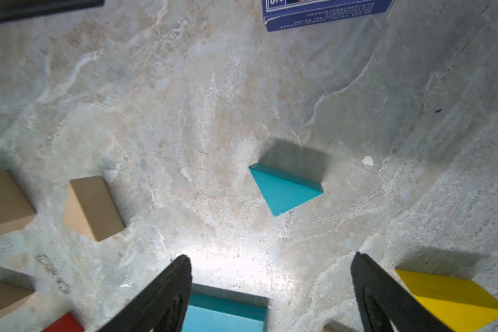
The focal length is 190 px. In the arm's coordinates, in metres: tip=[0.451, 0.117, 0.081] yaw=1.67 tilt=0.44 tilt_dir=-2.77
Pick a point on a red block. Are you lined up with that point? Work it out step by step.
Red block: at (65, 330)
Where the gripper would land: (280, 227)
Gap right in the image: about -0.236 m
Gap up in the image: about -0.118 m
Image right, in the arm's axes = (cos(yaw), sin(yaw)) = (cos(1.67), sin(1.67)) = (-0.099, 0.995)
Image up, in the arm's axes = (-sin(yaw), cos(yaw)) = (-0.995, -0.099)
Move = gap right * image right + gap up * image up = -0.236 * (-0.099, 0.995) + (-0.118) * (-0.995, -0.099) = (0.141, -0.223) m
Goal = tip + move = (0.451, 0.117) + (0.141, -0.223) = (0.592, -0.106) m
Distance to move = sqrt(0.141^2 + (-0.223)^2) = 0.264 m
Lined up (within 0.02 m)? 0.264 >= 0.02, so no
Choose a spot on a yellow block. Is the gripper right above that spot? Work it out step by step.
Yellow block: at (461, 304)
Where the gripper would land: (280, 227)
Gap right in the image: about 0.126 m
Gap up in the image: about -0.036 m
Image right, in the arm's axes = (cos(yaw), sin(yaw)) = (cos(1.67), sin(1.67)) = (-0.099, 0.995)
Image up, in the arm's axes = (-sin(yaw), cos(yaw)) = (-0.995, -0.099)
Move = gap right * image right + gap up * image up = 0.126 * (-0.099, 0.995) + (-0.036) * (-0.995, -0.099) = (0.023, 0.129) m
Goal = tip + move = (0.451, 0.117) + (0.023, 0.129) = (0.474, 0.246) m
Distance to move = sqrt(0.023^2 + 0.129^2) = 0.131 m
Lined up (within 0.02 m)? 0.131 >= 0.02, so no
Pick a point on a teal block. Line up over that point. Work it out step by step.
Teal block: at (287, 190)
Where the gripper would land: (280, 227)
Gap right in the image: about 0.006 m
Gap up in the image: about 0.035 m
Image right, in the arm's axes = (cos(yaw), sin(yaw)) = (cos(1.67), sin(1.67)) = (-0.099, 0.995)
Image up, in the arm's axes = (-sin(yaw), cos(yaw)) = (-0.995, -0.099)
Move = gap right * image right + gap up * image up = 0.006 * (-0.099, 0.995) + 0.035 * (-0.995, -0.099) = (-0.035, 0.003) m
Goal = tip + move = (0.451, 0.117) + (-0.035, 0.003) = (0.416, 0.120) m
Distance to move = sqrt((-0.035)^2 + 0.003^2) = 0.035 m
Lined up to begin with (within 0.02 m)? 0.035 >= 0.02, so no
